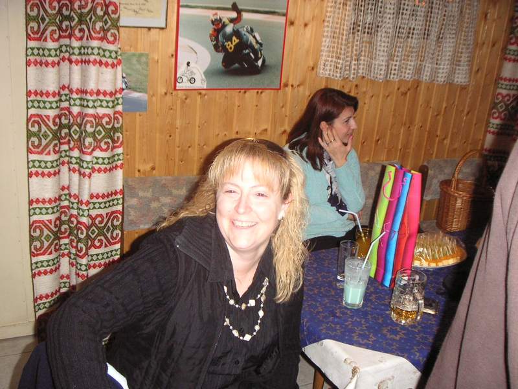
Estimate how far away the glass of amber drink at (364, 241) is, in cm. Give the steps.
Opposite edges: (364, 226), (363, 258)
Actual size ~ 11.0 cm
Size in the image = sqrt((364 - 363)**2 + (258 - 226)**2) = 32 px
Focal length ~ 570 px
Distance from the camera = focal length * actual size / size in the image = 570 * 11.0 / 32 = 195.9 cm
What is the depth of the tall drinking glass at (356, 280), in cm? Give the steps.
Opposite edges: (358, 257), (353, 308)
Actual size ~ 15.0 cm
Size in the image = sqrt((358 - 353)**2 + (308 - 257)**2) = 51 px
Distance from the camera = focal length * actual size / size in the image = 570 * 15.0 / 51 = 167.6 cm
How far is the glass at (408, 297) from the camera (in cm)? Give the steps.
Opposite edges: (411, 269), (404, 325)
Actual size ~ 16.1 cm
Size in the image = sqrt((411 - 404)**2 + (325 - 269)**2) = 56 px
Distance from the camera = focal length * actual size / size in the image = 570 * 16.1 / 56 = 163.9 cm
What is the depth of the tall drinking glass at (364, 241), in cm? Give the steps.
Opposite edges: (364, 226), (363, 258)
Actual size ~ 11.0 cm
Size in the image = sqrt((364 - 363)**2 + (258 - 226)**2) = 32 px
Distance from the camera = focal length * actual size / size in the image = 570 * 11.0 / 32 = 195.9 cm
